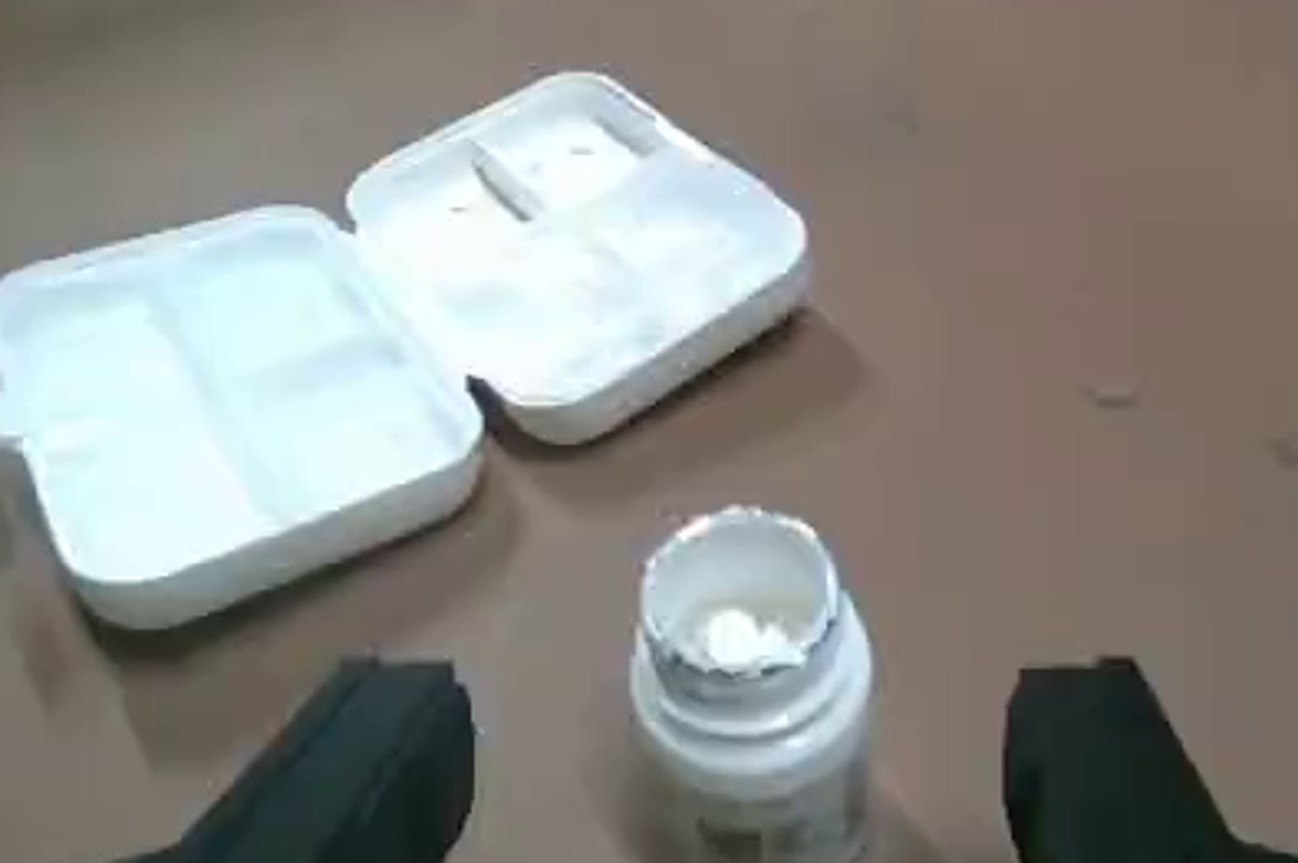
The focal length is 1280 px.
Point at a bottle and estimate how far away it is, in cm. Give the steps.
Position in the image: (752, 660)
Edges: (634, 708), (868, 708)
Apparent size = 868 − 634 = 234 px
True size ≈ 3.0 cm
Distance from the camera = focal length × true size / apparent size = 1280 × 3.0 / 234 = 16.4 cm
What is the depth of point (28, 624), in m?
0.231
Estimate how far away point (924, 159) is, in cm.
34.0
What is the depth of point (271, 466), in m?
0.239
